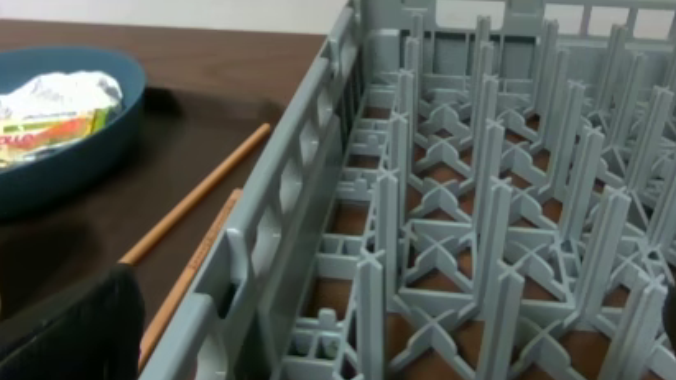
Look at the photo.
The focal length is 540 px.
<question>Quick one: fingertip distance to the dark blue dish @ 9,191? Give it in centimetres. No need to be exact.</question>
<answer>33</answer>
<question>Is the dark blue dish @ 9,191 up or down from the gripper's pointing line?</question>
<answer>down</answer>
